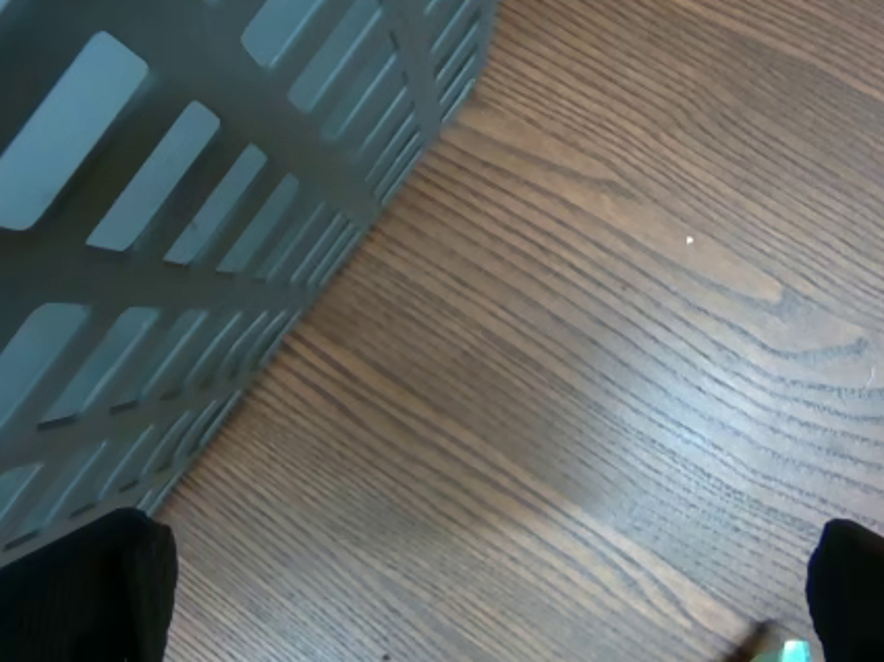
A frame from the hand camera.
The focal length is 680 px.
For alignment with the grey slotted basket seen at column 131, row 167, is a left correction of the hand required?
Yes.
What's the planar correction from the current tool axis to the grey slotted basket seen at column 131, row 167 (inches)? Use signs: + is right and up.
-2.2, 1.8
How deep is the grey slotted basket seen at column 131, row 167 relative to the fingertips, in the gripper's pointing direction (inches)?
1.5
